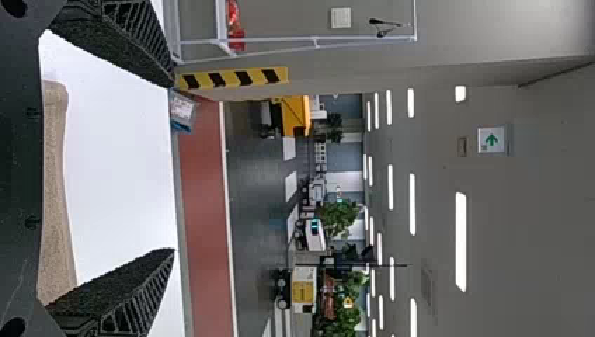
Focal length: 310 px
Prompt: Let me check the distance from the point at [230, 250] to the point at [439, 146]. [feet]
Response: 11.2 ft.

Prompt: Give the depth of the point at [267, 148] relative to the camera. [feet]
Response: 17.1 ft.

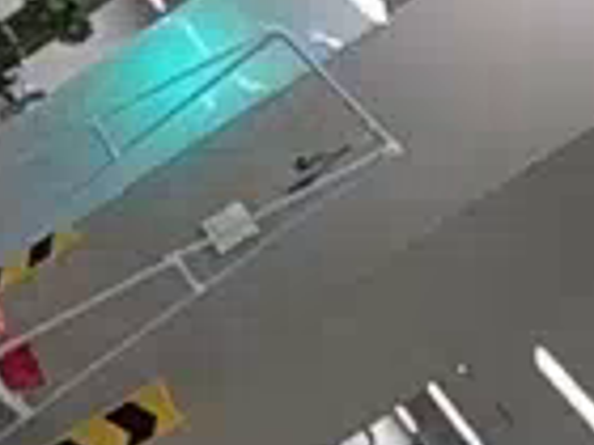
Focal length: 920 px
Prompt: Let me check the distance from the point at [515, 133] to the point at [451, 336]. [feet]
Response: 2.1 ft.

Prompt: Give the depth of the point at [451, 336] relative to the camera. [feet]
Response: 9.2 ft.

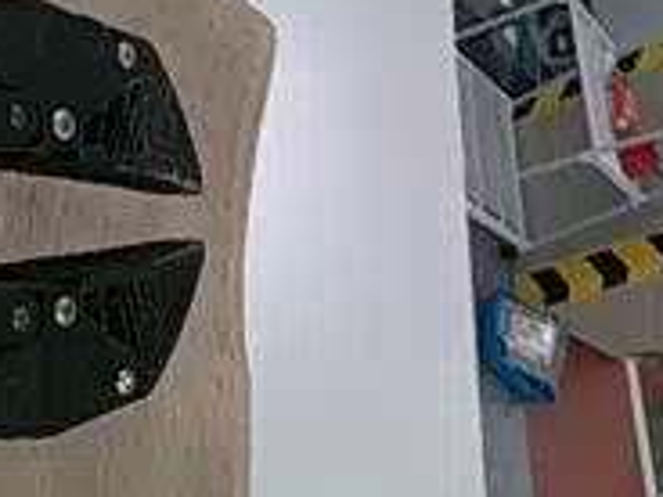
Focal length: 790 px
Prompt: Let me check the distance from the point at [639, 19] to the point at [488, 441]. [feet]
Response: 4.6 ft.

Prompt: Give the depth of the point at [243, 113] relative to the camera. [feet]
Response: 1.2 ft.

